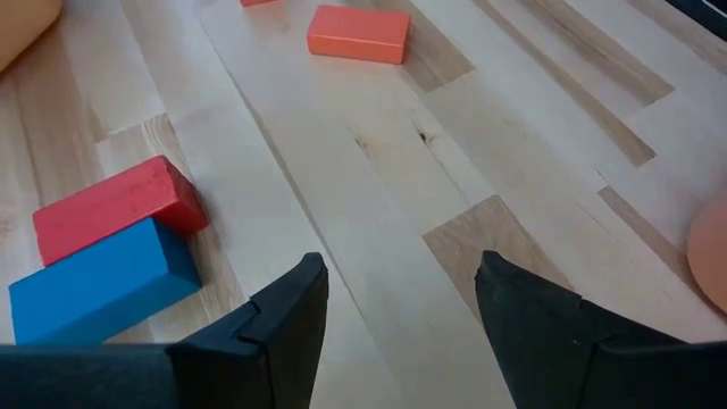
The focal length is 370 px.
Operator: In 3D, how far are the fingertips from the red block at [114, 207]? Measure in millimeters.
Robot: 133 mm.
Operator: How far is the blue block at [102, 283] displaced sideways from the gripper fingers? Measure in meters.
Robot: 0.116 m left.
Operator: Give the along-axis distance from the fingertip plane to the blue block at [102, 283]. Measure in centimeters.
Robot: 3.0 cm.
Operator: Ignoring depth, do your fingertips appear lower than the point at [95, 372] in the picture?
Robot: No.
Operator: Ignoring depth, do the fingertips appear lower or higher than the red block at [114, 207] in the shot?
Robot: Lower.
